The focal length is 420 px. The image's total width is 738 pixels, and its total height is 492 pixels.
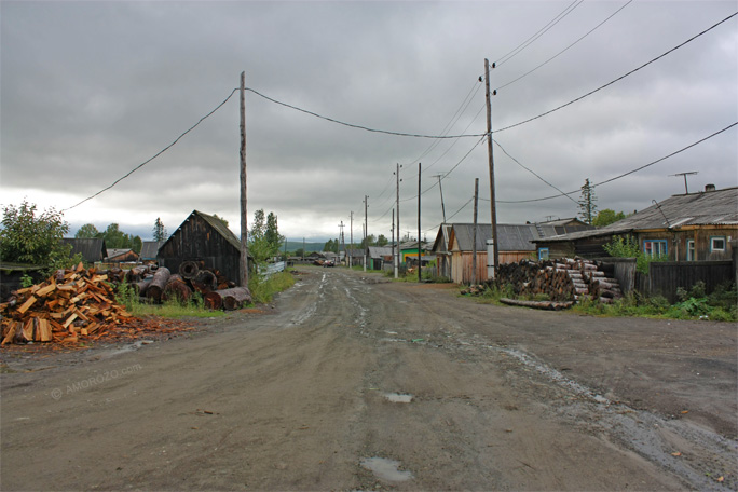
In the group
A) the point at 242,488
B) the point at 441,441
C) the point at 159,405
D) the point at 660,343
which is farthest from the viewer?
the point at 660,343

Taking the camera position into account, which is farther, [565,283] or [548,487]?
[565,283]

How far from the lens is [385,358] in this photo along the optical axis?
26.2 feet

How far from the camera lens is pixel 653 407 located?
542 cm

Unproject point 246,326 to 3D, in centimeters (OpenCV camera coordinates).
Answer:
(-354, 232, 1221)

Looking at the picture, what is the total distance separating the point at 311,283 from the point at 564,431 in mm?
33423

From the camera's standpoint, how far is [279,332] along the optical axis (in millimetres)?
10875

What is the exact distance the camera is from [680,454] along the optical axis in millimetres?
4156

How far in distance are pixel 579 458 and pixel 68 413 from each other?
5.58m

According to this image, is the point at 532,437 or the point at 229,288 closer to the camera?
the point at 532,437

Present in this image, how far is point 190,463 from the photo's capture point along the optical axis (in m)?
3.77

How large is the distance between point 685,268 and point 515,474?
14125 millimetres

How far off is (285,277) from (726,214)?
31331 mm

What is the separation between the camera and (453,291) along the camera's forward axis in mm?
26297

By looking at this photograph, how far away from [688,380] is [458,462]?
4825 mm

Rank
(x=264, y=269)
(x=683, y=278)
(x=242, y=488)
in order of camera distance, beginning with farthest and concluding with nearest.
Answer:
(x=264, y=269)
(x=683, y=278)
(x=242, y=488)

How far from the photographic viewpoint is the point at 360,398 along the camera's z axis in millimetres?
5625

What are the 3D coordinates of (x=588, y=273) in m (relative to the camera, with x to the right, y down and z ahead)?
(8.47, 1.06, 16.30)

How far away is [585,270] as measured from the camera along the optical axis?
1653 centimetres

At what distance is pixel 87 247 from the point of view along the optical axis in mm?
51500

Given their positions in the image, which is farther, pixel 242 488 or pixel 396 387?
pixel 396 387

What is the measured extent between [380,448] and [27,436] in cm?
359

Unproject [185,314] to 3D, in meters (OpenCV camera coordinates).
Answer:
(-6.01, 2.24, 13.80)
